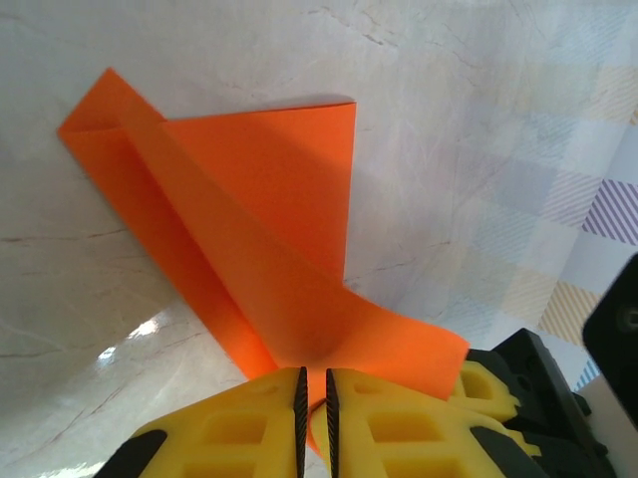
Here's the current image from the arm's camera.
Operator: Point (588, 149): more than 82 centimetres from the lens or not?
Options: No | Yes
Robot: No
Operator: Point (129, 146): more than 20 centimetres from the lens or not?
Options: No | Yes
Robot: No
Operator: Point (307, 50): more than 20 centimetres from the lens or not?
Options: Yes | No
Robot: No
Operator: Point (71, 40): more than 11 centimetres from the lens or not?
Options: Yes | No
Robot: No
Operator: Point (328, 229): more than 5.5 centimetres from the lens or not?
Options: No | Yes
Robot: Yes
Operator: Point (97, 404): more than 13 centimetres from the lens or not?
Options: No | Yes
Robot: No
